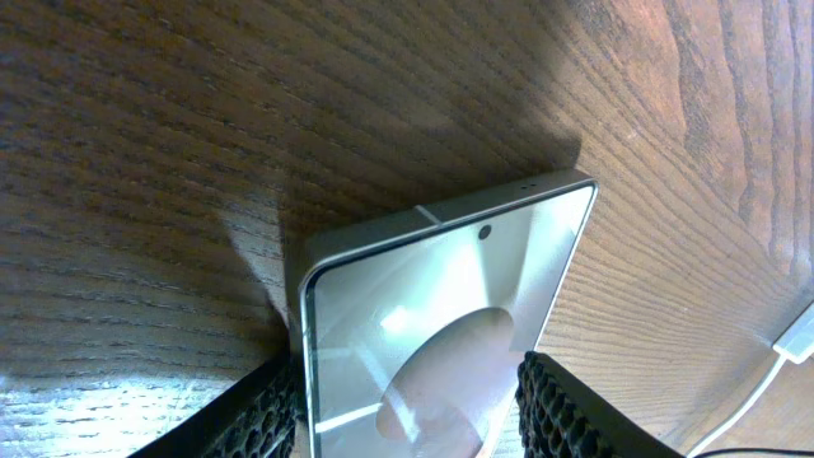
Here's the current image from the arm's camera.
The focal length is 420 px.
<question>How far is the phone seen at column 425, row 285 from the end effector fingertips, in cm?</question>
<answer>roughly 2.4cm</answer>
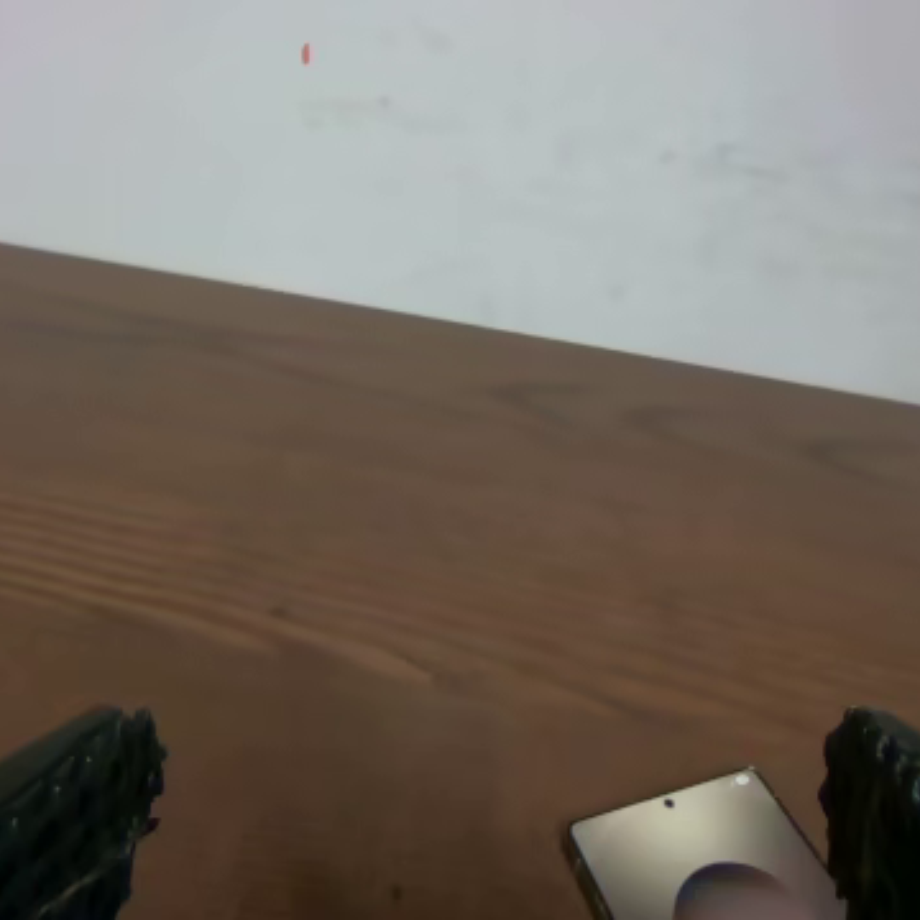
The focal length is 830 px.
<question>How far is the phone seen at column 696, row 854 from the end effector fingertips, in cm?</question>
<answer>roughly 19.9cm</answer>
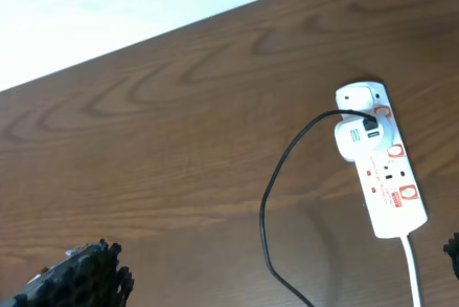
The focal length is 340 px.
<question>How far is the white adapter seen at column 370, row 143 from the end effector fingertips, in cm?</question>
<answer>roughly 34.4cm</answer>
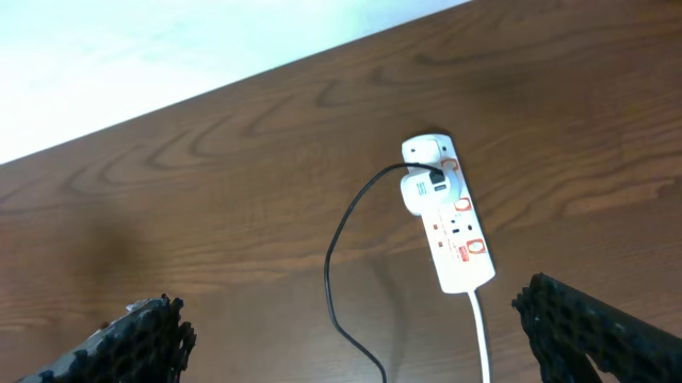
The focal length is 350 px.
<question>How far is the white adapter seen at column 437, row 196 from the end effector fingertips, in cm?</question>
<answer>roughly 34.5cm</answer>
